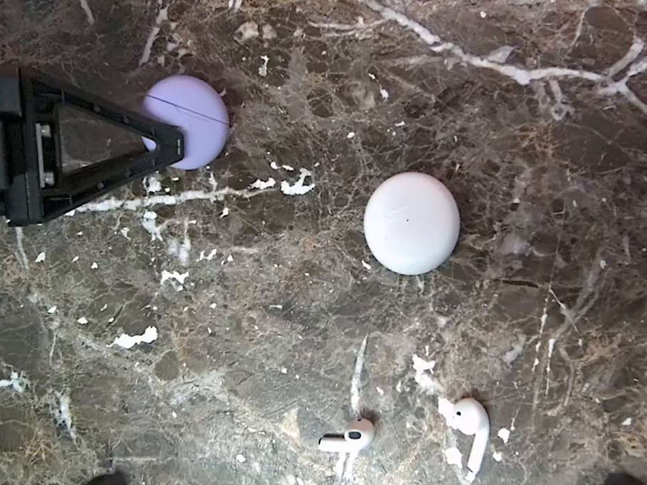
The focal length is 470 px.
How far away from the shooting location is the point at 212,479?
0.283m

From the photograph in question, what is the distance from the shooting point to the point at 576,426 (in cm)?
22.3

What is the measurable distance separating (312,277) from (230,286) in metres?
0.053

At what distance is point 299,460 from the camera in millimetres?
267

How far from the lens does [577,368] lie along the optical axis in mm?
224

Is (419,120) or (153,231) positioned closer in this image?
(419,120)

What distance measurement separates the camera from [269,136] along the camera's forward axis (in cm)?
29.0

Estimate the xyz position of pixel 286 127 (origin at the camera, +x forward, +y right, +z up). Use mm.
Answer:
(287, -22, 65)

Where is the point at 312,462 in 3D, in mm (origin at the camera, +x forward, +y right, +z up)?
(264, -5, -112)

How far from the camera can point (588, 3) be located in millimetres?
236

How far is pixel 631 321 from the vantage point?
21.8 centimetres

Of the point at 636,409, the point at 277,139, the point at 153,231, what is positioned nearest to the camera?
the point at 636,409

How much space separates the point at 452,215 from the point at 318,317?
9.3 cm

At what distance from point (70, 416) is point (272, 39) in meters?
0.259

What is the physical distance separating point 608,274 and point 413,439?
12.6cm

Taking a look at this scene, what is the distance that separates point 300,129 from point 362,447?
0.558ft

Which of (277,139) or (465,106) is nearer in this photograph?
(465,106)

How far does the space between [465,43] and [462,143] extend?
5.3 cm

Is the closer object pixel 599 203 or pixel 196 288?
pixel 599 203

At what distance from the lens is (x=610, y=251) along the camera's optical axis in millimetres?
223

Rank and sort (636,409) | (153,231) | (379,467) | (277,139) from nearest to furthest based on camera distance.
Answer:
(636,409) → (379,467) → (277,139) → (153,231)

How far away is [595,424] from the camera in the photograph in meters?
0.220

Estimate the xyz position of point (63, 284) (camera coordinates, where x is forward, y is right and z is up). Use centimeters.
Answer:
(33.1, -17.2, -2.5)
